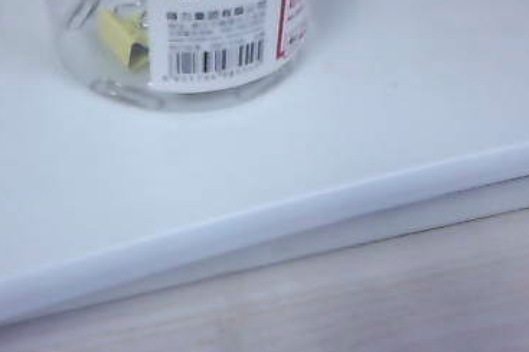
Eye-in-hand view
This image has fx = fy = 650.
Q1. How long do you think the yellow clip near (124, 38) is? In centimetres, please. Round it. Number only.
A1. 2

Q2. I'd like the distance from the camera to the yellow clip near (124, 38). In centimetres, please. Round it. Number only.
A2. 21

